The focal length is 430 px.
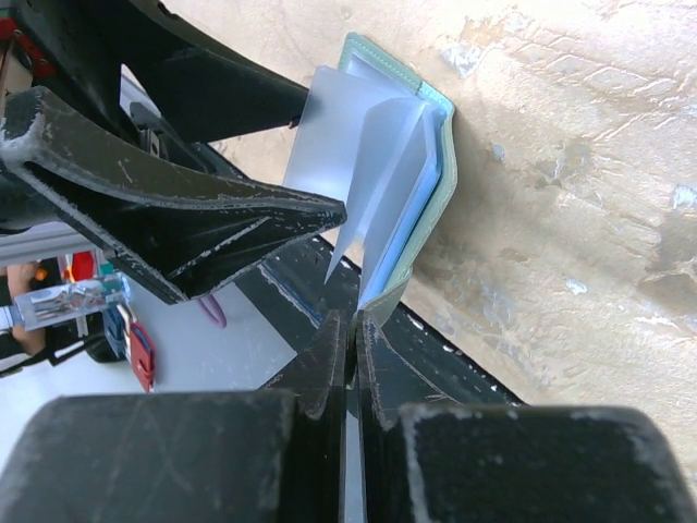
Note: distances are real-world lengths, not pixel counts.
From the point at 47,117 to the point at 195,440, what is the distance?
0.113m

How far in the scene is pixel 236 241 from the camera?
182 millimetres

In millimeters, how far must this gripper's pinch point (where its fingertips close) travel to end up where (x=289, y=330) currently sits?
229

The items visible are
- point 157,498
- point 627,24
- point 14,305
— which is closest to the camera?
point 157,498

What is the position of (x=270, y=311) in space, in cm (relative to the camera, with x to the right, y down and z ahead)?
(-7.7, 3.8, 38.3)

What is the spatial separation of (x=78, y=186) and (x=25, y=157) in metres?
0.019

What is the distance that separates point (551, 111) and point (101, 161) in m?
0.167

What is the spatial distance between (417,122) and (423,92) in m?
0.015

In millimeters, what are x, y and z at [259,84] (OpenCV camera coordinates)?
(-46, -87, 201)

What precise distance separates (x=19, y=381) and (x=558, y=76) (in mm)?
3139

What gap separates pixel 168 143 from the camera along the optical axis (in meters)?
0.433

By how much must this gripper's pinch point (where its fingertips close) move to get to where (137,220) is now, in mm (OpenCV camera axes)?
(-76, -35, 0)

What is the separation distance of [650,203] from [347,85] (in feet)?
0.500

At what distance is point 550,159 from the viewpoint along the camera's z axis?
0.182m

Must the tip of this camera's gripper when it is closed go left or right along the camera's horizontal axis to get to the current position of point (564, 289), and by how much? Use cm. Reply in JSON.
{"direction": "right", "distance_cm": 9.5}

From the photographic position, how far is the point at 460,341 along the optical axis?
24.4 centimetres

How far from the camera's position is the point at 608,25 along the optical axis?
0.155 meters

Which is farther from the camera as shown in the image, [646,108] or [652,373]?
[652,373]

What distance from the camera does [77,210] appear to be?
0.123 metres

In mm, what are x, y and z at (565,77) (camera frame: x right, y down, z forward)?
(84, -76, 170)

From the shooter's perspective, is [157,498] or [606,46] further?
[606,46]

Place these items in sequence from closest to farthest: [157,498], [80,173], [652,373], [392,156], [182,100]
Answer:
1. [157,498]
2. [80,173]
3. [652,373]
4. [182,100]
5. [392,156]

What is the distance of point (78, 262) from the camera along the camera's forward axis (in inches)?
44.33

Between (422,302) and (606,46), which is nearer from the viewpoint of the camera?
(606,46)

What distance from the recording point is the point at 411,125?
220mm

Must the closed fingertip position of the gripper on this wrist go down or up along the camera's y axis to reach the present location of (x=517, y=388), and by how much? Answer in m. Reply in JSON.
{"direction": "down", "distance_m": 0.045}

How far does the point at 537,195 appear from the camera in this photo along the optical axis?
0.190 m
